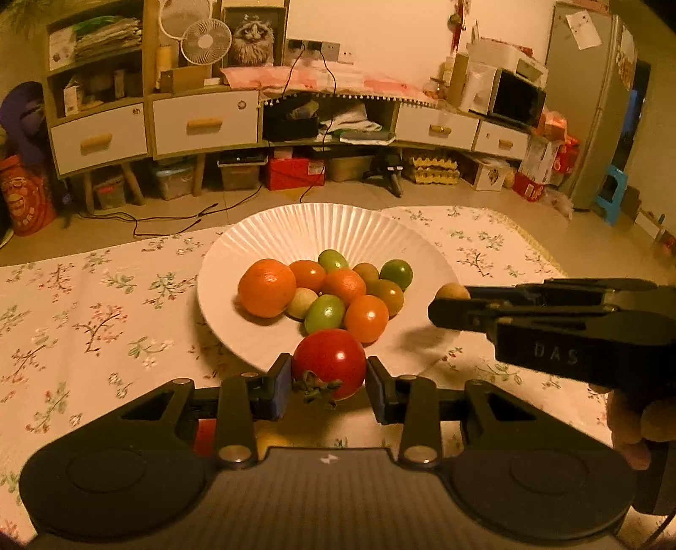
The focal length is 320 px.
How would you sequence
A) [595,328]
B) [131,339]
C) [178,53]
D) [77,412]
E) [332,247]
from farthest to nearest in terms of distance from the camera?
1. [178,53]
2. [332,247]
3. [131,339]
4. [77,412]
5. [595,328]

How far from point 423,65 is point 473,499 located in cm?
169.7

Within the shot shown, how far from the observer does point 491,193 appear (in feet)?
4.884

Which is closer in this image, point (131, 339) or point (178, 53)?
point (131, 339)

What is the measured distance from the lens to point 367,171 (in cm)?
129.6

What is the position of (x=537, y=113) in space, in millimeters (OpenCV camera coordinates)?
(1153, -975, 1252)

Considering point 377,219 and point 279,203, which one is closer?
point 377,219

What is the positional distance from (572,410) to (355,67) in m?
1.443

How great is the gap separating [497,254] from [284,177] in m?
0.947

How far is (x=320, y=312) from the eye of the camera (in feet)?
0.733

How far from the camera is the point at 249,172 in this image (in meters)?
1.102

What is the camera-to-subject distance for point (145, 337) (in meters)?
0.220

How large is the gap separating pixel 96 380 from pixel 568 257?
64.92 inches

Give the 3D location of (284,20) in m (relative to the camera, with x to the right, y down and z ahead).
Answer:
(-0.174, -1.073, 0.901)

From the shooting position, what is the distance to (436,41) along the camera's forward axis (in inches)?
44.68

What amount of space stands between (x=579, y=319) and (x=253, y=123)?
3.608 feet

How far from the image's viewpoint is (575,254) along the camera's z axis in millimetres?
1198

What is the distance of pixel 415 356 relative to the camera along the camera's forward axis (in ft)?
0.664

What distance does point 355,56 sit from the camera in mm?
1118

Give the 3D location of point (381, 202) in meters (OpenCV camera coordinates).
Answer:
(0.203, -0.338, 1.180)

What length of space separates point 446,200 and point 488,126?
19.00 inches

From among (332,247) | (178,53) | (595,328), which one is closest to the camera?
(595,328)
